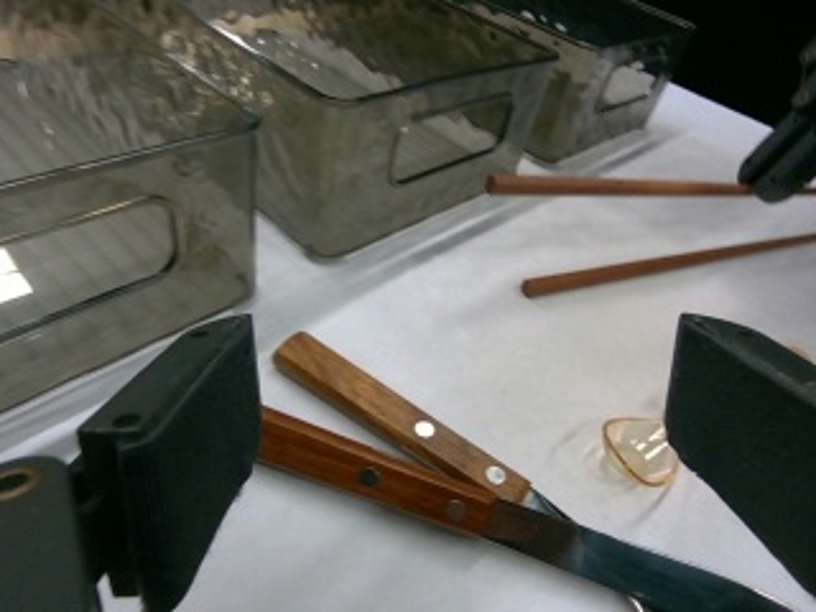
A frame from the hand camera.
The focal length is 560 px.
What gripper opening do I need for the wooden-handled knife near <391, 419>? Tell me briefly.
I'd put it at 0.014 metres.

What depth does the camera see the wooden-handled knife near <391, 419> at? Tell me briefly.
Roughly 0.182 metres.

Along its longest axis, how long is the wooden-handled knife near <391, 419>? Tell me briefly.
About 0.095 metres, I think.

